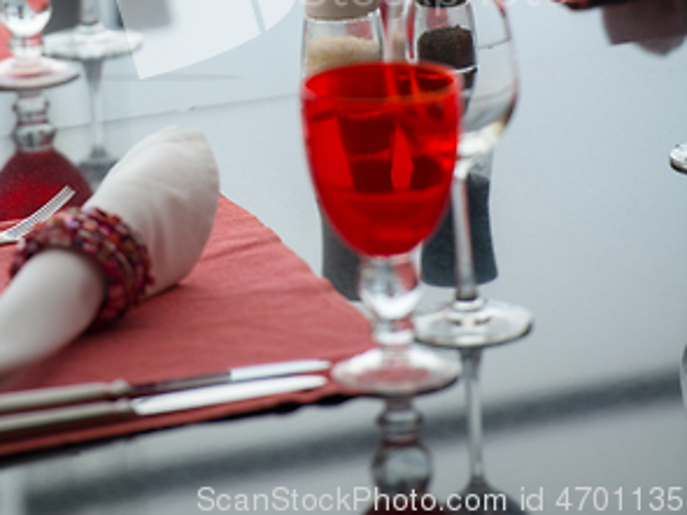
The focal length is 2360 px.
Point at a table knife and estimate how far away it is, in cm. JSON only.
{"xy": [110, 392], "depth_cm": 105.6}
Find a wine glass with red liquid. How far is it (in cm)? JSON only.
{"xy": [385, 201], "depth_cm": 104.2}
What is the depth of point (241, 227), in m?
1.234
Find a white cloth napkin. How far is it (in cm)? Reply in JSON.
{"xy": [75, 280], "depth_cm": 109.8}
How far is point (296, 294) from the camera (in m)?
1.150
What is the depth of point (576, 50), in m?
1.494
